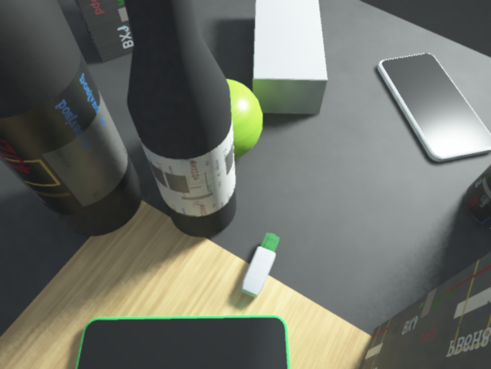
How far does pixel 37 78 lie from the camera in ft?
0.613

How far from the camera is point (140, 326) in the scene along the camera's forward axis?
0.274 m

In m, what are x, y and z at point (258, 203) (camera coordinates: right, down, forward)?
(0.012, 0.017, 0.340)

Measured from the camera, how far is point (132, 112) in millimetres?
207

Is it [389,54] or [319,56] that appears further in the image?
[389,54]

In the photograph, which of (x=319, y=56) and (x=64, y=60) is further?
(x=319, y=56)

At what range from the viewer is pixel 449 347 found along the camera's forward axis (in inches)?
5.50

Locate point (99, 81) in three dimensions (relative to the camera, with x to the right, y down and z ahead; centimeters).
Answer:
(-16.5, -11.7, 42.2)

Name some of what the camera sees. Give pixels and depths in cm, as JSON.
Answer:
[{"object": "phone", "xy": [435, 108], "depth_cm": 38.8}, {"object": "plug", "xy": [260, 266], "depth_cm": 29.4}]

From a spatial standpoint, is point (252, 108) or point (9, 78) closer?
point (9, 78)

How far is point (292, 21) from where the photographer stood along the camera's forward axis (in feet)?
1.312

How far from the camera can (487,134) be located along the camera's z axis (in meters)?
0.369

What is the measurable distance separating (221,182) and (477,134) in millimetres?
274

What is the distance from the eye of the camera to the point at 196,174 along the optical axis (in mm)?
236

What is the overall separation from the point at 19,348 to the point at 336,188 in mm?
286

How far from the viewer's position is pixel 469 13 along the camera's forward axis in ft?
5.232

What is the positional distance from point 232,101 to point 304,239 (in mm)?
132

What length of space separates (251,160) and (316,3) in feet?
0.653
